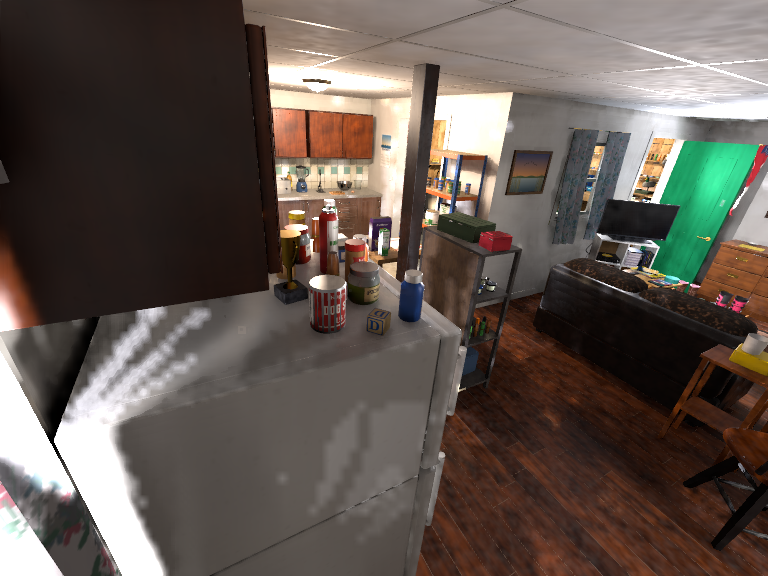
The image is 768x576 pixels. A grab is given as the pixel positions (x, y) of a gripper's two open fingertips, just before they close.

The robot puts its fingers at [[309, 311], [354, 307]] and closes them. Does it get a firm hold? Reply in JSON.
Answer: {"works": false, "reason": "misses"}

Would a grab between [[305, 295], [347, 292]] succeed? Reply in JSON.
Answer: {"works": true}

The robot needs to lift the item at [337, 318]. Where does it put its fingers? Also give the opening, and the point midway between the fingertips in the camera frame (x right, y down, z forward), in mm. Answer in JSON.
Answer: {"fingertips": [[305, 296], [349, 296]], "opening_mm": 90, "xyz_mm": [-114, 17, 692]}

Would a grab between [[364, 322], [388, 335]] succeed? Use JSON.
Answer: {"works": true}

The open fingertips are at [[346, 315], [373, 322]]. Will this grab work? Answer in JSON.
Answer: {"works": false, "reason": "finger_hits_object"}

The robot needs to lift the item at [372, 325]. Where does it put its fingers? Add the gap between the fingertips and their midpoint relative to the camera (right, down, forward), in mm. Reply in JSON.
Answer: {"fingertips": [[365, 322], [392, 330]], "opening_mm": 60, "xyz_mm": [-11, 81, 713]}

